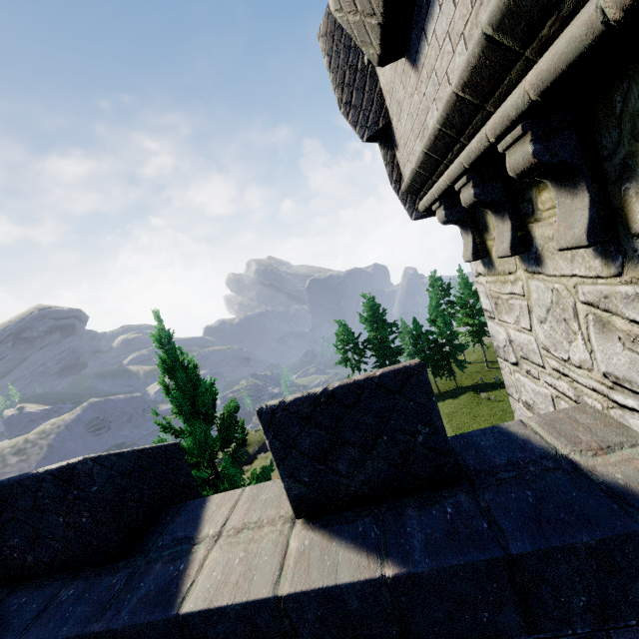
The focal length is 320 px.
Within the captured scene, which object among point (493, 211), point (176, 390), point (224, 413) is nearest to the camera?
point (493, 211)

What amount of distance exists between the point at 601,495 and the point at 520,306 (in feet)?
6.62

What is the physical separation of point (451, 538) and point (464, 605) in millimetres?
324

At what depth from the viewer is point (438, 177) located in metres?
3.63

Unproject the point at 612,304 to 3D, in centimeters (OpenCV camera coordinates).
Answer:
(197, -10, 215)

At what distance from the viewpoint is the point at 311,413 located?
2.46 meters

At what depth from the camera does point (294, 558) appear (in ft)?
7.27

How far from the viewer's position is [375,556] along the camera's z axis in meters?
2.02

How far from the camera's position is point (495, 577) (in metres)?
1.79

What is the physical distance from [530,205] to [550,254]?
45cm

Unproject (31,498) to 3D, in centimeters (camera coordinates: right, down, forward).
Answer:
(-261, 162, 289)

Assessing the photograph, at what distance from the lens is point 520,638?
1.82 meters

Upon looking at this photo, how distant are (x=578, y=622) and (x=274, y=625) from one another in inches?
68.9

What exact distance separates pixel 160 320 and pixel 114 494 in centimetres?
773

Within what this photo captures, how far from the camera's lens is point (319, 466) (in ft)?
8.23

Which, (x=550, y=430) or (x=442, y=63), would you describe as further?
(x=550, y=430)

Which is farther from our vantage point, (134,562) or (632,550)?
(134,562)

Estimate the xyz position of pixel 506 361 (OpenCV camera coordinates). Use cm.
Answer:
(257, 58, 438)

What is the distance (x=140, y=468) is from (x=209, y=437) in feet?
20.2

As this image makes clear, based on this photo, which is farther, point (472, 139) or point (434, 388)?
point (434, 388)

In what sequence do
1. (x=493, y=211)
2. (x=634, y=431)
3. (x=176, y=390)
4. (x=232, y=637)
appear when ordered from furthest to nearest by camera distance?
1. (x=176, y=390)
2. (x=493, y=211)
3. (x=634, y=431)
4. (x=232, y=637)

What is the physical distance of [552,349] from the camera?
3.10 m

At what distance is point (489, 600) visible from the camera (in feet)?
5.94
